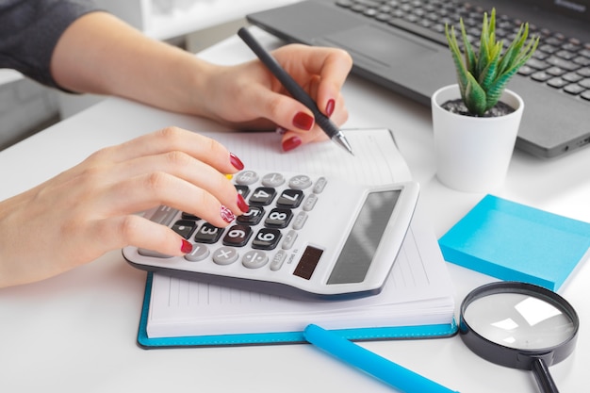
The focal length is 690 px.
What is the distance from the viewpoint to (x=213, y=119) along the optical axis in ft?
2.60

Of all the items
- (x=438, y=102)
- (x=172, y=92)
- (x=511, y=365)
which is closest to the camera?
(x=511, y=365)

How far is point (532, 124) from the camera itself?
692mm

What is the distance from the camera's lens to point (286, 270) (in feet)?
1.66

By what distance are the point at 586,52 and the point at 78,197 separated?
24.1 inches

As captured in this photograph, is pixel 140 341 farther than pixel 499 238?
No

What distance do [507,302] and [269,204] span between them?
20 centimetres

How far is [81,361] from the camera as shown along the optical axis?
478 mm

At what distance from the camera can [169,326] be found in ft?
1.59

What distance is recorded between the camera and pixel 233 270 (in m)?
0.51

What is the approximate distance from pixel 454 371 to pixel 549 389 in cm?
6

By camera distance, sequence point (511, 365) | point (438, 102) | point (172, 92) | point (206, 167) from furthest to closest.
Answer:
point (172, 92), point (438, 102), point (206, 167), point (511, 365)

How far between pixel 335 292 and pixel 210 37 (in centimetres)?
128

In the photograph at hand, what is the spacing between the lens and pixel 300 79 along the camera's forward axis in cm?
78

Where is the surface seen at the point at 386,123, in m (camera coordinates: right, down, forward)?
(0.10, -0.08, 0.78)

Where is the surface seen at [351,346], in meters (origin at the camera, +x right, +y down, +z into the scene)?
(0.04, 0.10, 0.47)

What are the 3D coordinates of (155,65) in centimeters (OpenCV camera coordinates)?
(-17, -16, 83)

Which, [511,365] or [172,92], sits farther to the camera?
[172,92]

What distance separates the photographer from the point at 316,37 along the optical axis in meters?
0.92

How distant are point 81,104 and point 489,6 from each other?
1009 millimetres

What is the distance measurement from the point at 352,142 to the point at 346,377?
0.30 m

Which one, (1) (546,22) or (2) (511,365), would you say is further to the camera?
(1) (546,22)

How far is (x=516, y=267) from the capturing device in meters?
0.54
